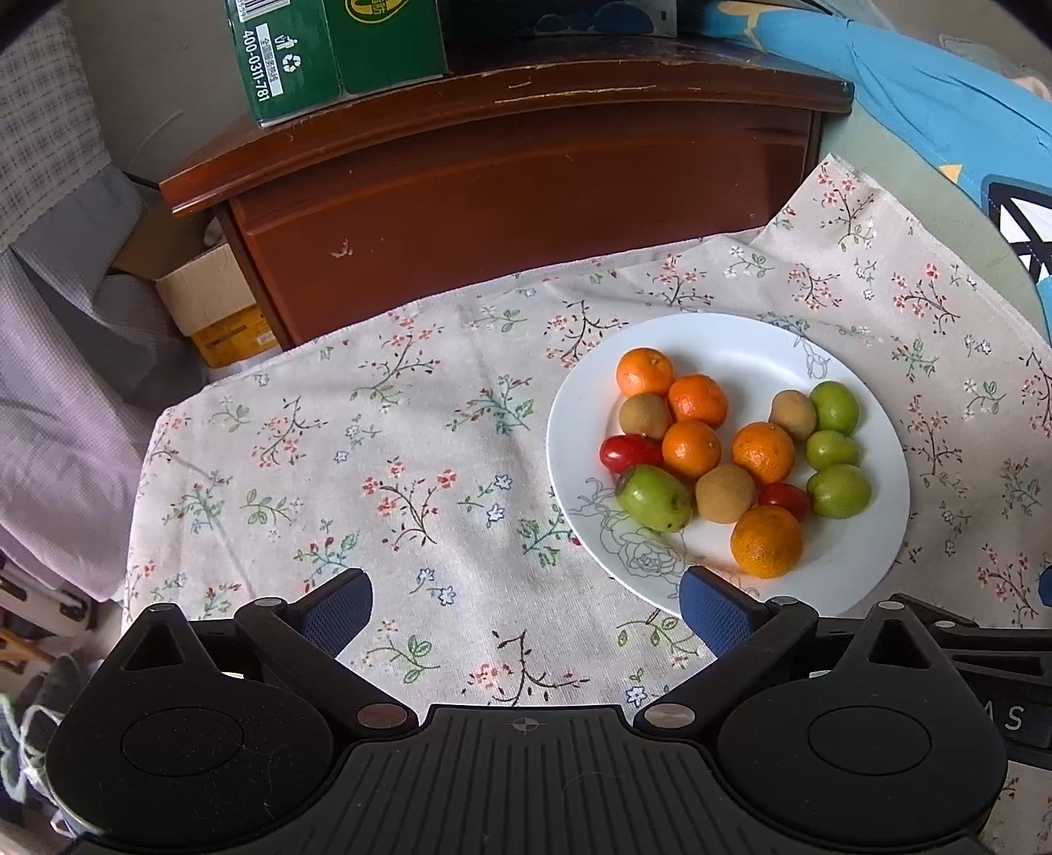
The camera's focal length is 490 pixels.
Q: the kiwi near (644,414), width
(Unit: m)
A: Close to 0.027 metres.
